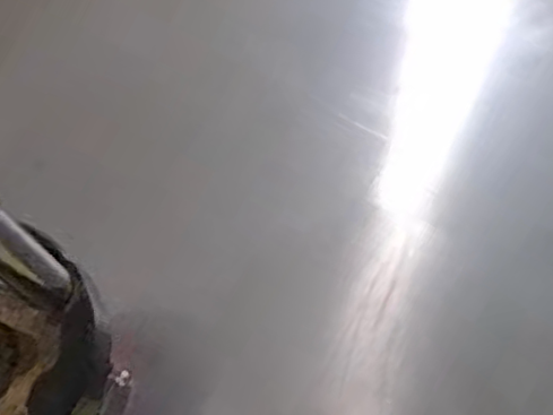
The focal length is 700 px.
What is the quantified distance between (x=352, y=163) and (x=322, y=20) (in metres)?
0.127

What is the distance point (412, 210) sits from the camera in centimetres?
59.7

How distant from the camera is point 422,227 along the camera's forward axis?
0.594 metres

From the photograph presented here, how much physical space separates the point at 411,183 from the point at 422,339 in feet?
0.421

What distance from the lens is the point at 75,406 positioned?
25.5cm

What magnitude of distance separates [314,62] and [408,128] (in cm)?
9.8

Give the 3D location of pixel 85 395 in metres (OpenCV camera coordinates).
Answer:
(-0.064, 0.063, 0.256)

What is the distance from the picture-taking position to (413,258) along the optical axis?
598 millimetres

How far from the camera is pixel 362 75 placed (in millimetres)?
591

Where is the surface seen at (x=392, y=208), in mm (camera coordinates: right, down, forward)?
(102, 0, 604)

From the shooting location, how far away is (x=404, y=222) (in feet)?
1.969

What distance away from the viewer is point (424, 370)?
0.576m

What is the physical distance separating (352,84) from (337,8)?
6.6 centimetres

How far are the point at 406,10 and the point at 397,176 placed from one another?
142 millimetres

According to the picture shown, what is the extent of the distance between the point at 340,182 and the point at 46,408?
0.402m

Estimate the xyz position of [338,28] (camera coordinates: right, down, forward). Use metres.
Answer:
(0.053, -0.152, 0.579)

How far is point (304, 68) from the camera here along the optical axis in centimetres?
59.5

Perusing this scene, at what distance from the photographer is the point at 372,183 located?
61.0cm
